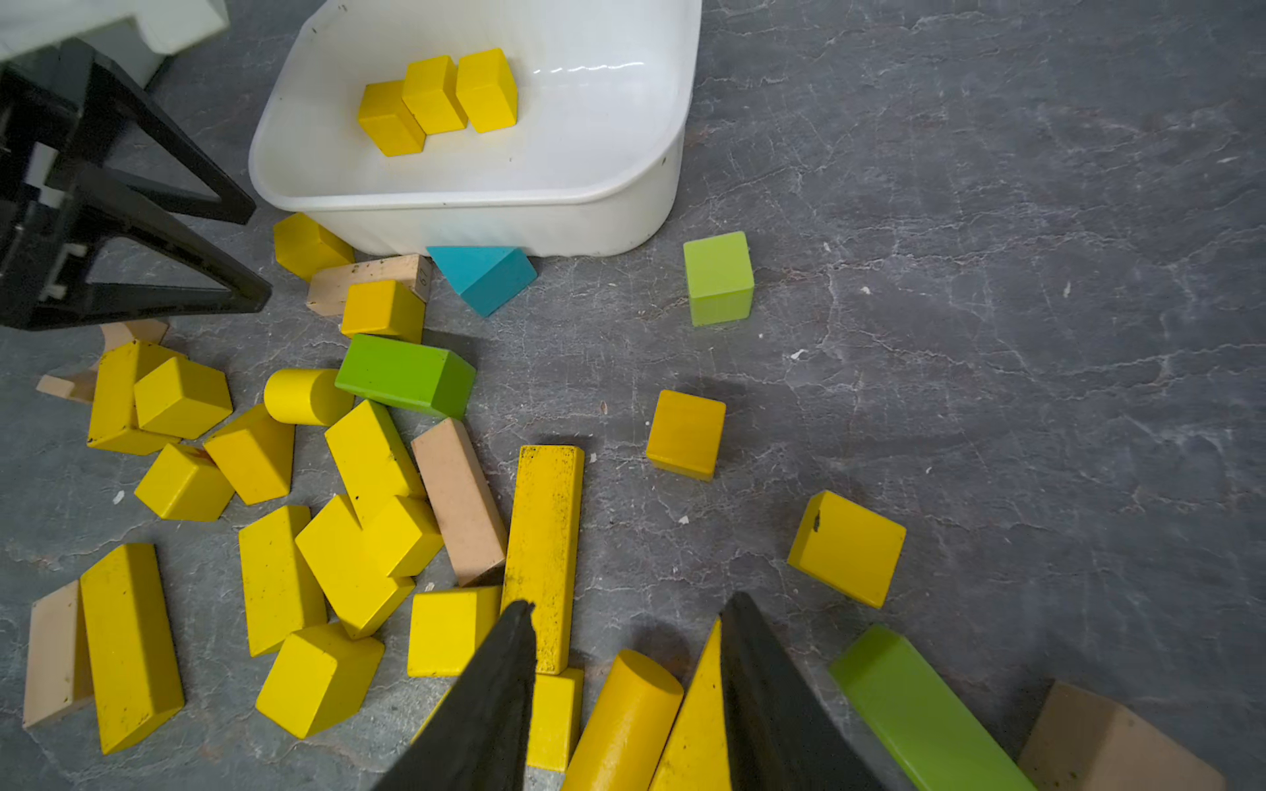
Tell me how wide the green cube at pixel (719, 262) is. 0.031 m or so.
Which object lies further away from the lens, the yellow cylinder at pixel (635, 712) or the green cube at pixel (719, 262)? The green cube is more distant.
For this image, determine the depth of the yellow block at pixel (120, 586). Around 0.236 m.
